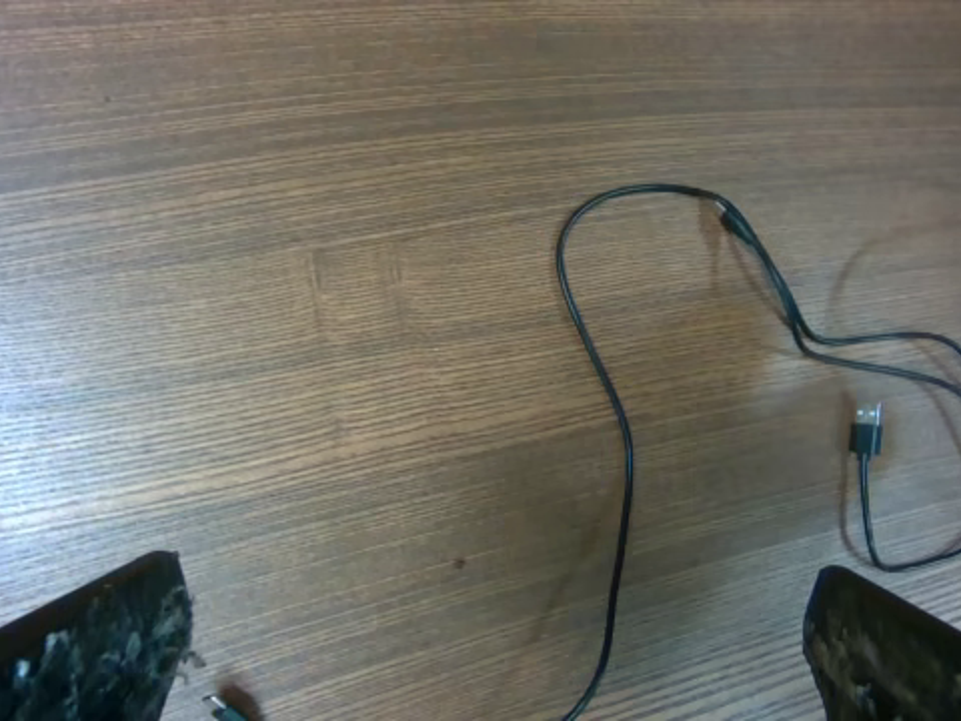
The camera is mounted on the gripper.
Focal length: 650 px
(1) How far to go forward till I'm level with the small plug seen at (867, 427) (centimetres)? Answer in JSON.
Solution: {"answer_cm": 23.3}
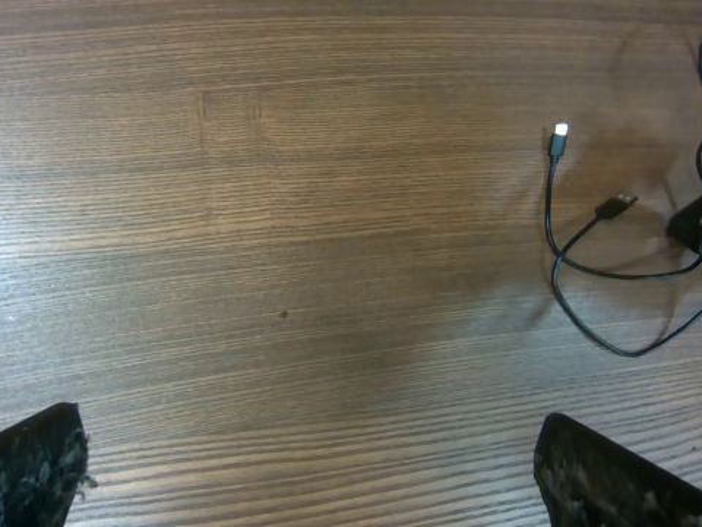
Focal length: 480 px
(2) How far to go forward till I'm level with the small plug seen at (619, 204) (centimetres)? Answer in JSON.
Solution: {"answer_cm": 27.7}
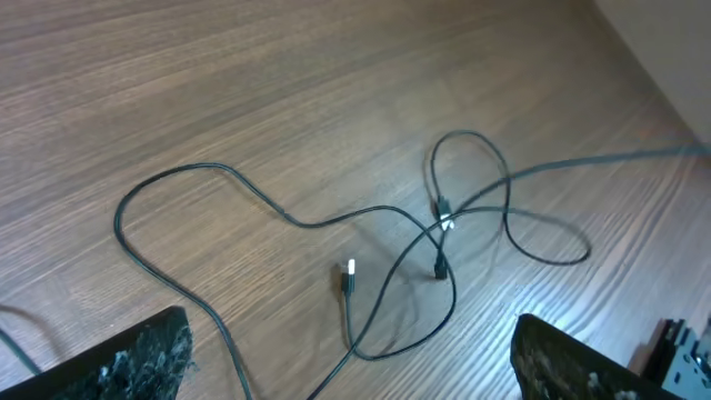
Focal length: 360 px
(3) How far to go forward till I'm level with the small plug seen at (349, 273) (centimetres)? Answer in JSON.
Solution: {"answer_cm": 19.7}
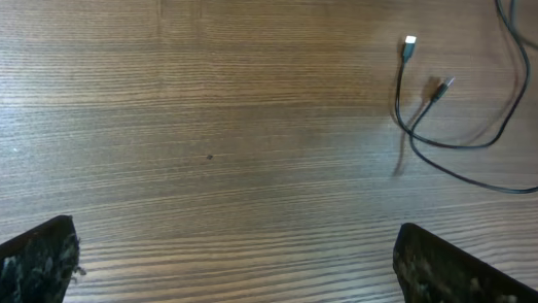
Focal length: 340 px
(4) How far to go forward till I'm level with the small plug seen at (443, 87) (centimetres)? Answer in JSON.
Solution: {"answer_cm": 28.0}
